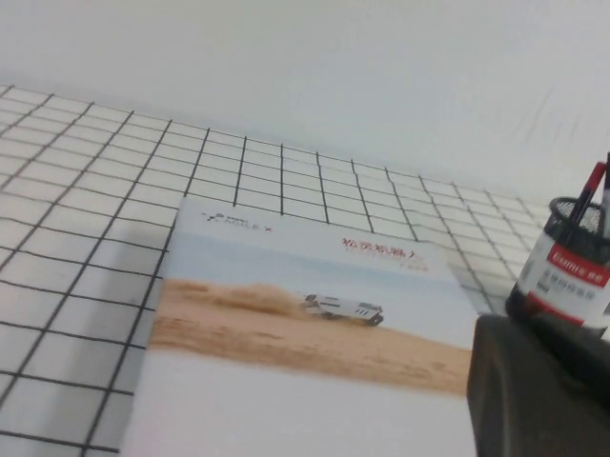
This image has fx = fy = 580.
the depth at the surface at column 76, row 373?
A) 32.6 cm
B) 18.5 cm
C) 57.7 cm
A)
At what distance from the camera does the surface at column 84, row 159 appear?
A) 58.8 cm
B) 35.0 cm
A)
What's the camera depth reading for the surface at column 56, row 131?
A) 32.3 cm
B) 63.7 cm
B)
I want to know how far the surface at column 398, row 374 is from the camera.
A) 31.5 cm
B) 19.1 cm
A)
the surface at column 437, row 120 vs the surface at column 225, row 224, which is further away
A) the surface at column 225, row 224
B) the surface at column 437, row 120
B)
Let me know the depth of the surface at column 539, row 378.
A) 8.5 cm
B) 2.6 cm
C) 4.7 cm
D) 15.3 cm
A)
